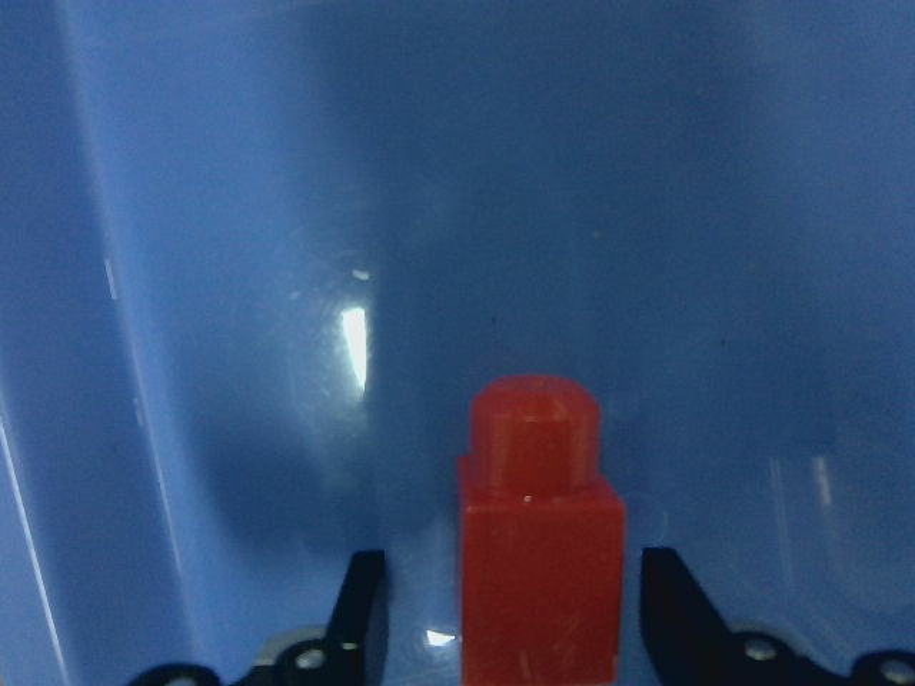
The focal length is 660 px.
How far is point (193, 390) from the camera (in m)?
0.150
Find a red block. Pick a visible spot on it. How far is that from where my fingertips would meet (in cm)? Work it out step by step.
Where the fingertips would meet: pixel (512, 583), depth ≈ 16.0 cm
Red block: pixel (541, 515), depth ≈ 12.9 cm
Ahead = object depth - fingertip depth = 12.9 - 16.0 = -3.1 cm
Right of the fingertips ≈ 0.3 cm
Down from the fingertips ≈ -2.4 cm
Straight-line distance = √(ahead² + right² + down²) = √((-3.1)² + 0.3² + (-2.4)²) = 3.9 cm
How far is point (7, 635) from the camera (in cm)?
13.2
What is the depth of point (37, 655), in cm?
13.3
